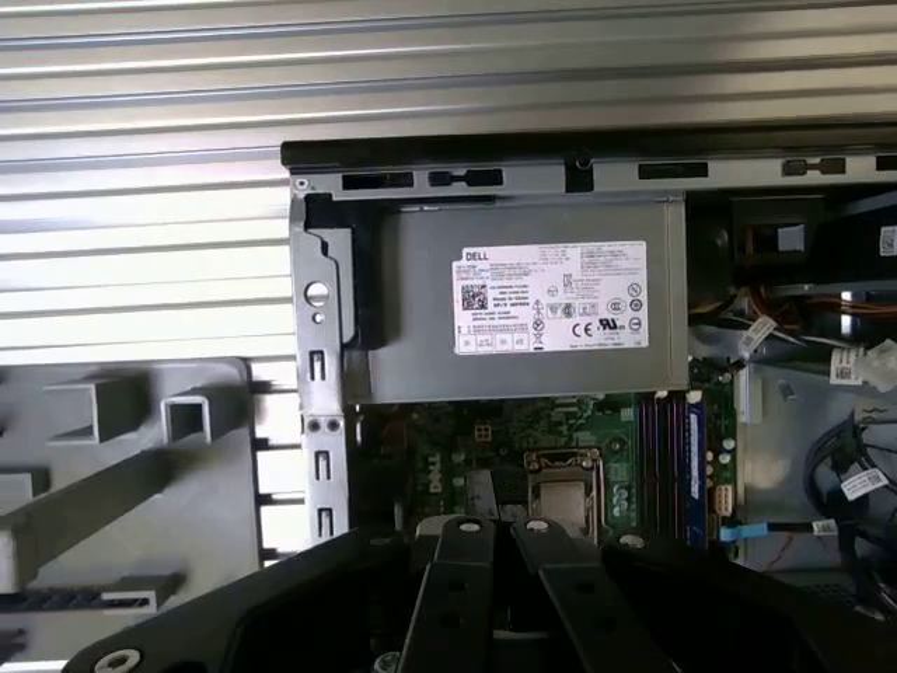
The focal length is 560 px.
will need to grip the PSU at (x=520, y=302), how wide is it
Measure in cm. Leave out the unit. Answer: 7.7
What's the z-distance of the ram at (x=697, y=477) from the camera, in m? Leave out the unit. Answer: 0.345
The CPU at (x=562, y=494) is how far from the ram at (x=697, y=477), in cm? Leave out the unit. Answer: 8.5
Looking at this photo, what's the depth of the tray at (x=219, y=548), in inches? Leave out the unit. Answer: 15.0
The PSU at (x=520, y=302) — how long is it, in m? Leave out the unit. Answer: 0.122
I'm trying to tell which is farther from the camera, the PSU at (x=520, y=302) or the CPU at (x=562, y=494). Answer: CPU
